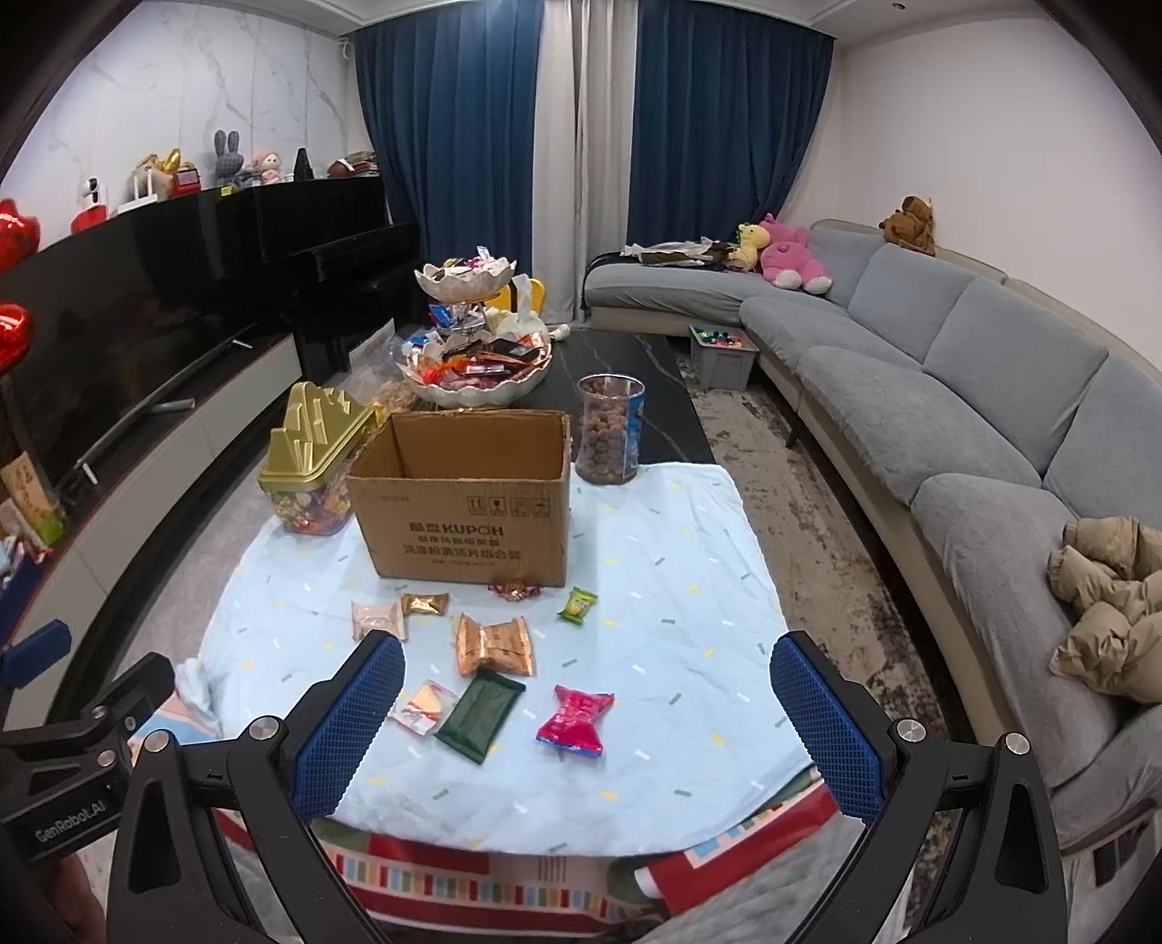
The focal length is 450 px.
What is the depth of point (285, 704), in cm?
35.8
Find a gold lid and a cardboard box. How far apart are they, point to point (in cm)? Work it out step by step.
Gold lid: at (324, 421), depth ≈ 54.9 cm
Cardboard box: at (454, 496), depth ≈ 42.4 cm
Offset in the image plane ≈ 26.5 cm
Depth offset = 54.9 - 42.4 = 12.5 cm
Total distance = √(offset in the image plane² + depth offset²) = √(26.5² + 12.5²) = 29.3 cm
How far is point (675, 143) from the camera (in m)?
2.056
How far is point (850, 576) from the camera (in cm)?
103.9
